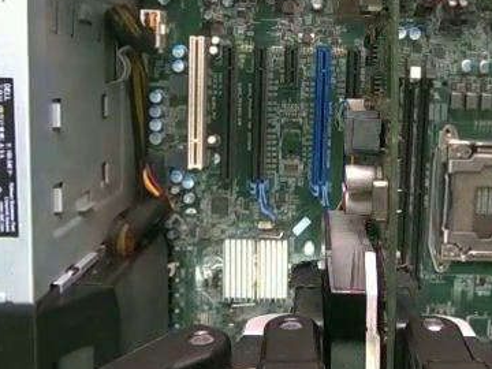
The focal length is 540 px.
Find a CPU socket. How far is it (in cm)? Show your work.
Pixel: (483, 182)
Opposite edges: (482, 261), (486, 141)
Span in pixels = √((486 - 482)² + (261 - 141)²) = 120 px
Actual span ≈ 8.4 cm
Distance = focal length × actual span / span in pixels = 540 × 8.4 / 120 = 37.8 cm
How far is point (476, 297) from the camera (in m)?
0.378
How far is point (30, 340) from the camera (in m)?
0.220
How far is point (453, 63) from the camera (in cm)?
36.3
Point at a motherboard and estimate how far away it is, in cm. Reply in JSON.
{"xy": [268, 70], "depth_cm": 35.7}
